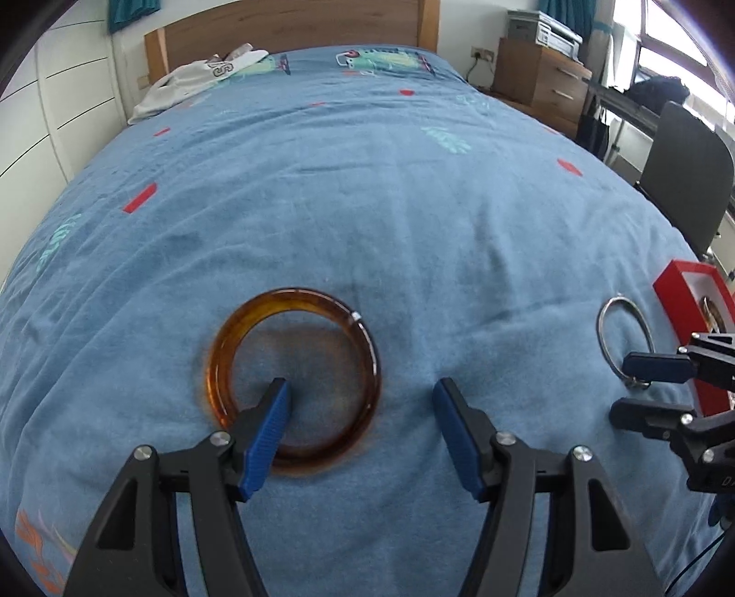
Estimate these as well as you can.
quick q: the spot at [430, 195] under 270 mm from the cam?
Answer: yes
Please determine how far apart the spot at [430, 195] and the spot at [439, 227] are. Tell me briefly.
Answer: Roughly 39 mm in a straight line.
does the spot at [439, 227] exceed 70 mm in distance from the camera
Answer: yes
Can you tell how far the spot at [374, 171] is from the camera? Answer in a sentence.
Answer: It's about 209 mm away.
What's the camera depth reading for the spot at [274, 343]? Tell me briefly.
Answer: 121 mm, roughly.
